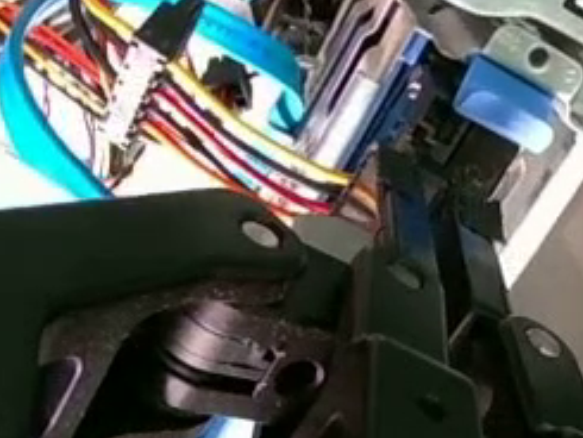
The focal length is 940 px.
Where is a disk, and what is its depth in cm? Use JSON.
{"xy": [503, 105], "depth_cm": 15.4}
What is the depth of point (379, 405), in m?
0.089
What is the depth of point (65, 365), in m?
0.092
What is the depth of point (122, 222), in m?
0.100
